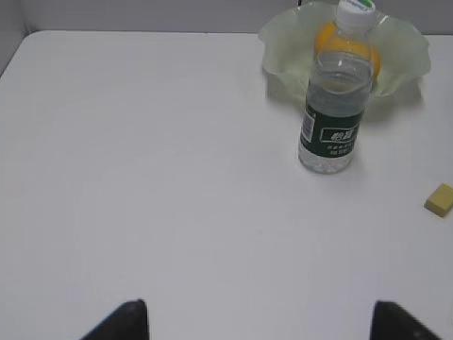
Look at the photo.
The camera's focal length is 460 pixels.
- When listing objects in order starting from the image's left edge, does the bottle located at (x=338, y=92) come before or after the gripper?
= after
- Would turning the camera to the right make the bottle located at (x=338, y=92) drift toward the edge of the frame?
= no
